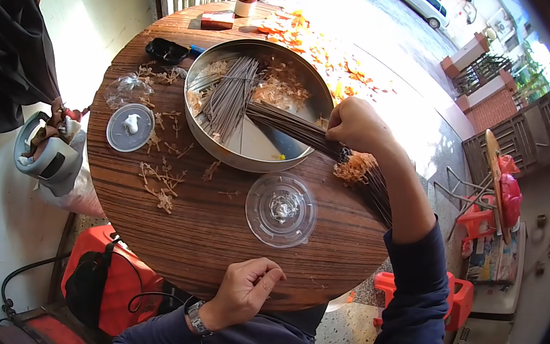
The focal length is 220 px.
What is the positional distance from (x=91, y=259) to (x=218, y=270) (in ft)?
1.353

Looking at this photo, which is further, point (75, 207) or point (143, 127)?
point (75, 207)

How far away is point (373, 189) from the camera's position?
45.2 centimetres

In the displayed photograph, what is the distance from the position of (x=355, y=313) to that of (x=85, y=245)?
1.432 m

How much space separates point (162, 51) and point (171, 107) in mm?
170

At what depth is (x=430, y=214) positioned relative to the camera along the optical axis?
250mm

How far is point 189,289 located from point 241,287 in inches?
4.40

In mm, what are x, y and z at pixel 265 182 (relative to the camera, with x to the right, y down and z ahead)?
(-18, 20, 402)

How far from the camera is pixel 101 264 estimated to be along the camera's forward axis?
409 mm

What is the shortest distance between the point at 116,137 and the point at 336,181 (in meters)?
0.457

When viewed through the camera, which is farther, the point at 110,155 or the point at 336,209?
the point at 336,209

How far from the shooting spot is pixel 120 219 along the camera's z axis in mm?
297

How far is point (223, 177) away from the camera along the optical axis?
14.99 inches

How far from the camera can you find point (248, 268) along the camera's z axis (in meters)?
0.283

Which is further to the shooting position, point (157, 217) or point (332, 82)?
point (332, 82)

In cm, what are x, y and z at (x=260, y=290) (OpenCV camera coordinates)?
(-1.7, 16.4, 26.7)

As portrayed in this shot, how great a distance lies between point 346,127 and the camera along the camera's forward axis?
0.308 metres

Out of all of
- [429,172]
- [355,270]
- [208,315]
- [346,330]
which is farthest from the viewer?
[429,172]

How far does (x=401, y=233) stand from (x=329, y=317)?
107.7 centimetres

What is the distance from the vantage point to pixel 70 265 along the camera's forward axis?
38.3 cm

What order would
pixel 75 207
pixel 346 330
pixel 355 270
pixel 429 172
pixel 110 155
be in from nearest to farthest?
pixel 110 155 → pixel 355 270 → pixel 75 207 → pixel 346 330 → pixel 429 172

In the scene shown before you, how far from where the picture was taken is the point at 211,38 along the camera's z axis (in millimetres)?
465

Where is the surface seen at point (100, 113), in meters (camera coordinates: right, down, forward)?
(-0.350, -0.133, 0.327)
